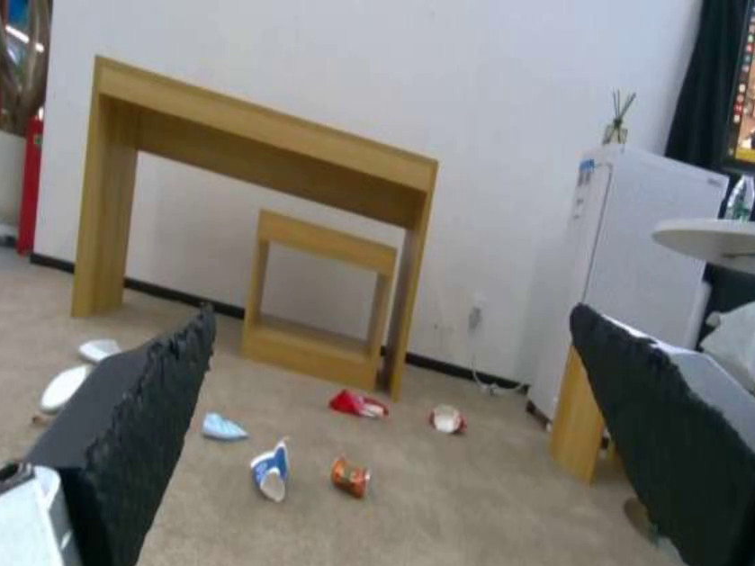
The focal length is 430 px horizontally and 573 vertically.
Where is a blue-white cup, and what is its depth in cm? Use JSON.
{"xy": [270, 466], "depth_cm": 101.7}
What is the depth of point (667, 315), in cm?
191.7
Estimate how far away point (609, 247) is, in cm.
185.8
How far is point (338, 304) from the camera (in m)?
2.366
